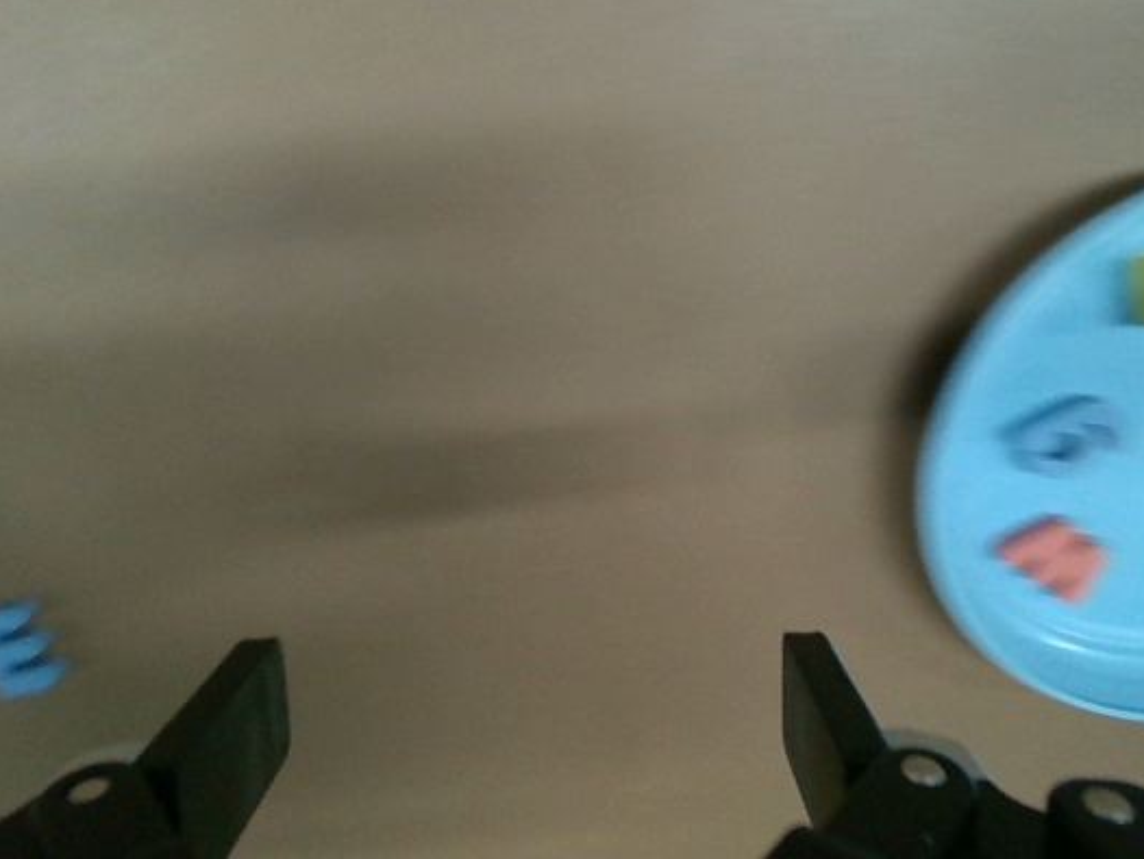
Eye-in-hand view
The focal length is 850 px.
Suppose another picture is butted against this photo's right edge. Is the red letter nearer that shared border than the opposite edge?

Yes

If you guide a person facing the camera toward the red letter by clock directions, with 12 straight ahead, is it closer to 9 o'clock or 3 o'clock?

9 o'clock

